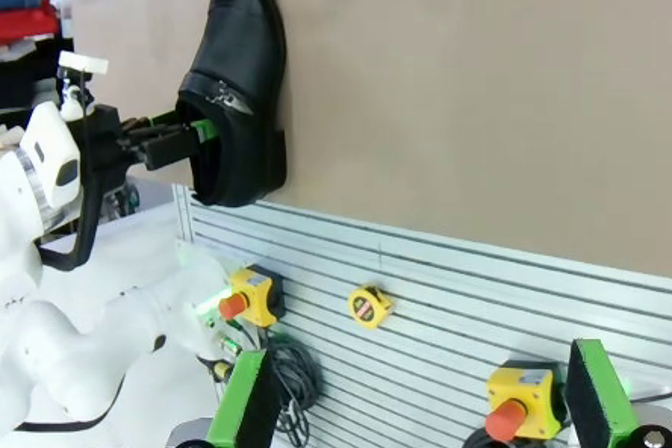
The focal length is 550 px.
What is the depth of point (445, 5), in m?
0.431
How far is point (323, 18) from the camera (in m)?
0.509
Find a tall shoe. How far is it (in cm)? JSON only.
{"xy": [233, 82], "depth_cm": 51.7}
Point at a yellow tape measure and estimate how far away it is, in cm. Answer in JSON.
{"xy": [371, 306], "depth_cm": 75.7}
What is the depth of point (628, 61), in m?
0.360
